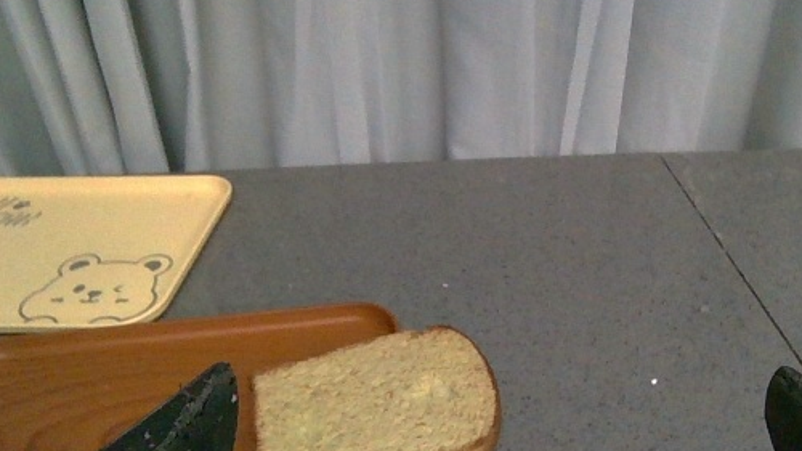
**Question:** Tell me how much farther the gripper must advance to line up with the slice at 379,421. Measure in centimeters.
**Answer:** 18.5 cm

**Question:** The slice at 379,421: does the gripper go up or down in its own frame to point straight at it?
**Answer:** down

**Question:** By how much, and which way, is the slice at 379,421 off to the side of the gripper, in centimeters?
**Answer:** 4.8 cm left

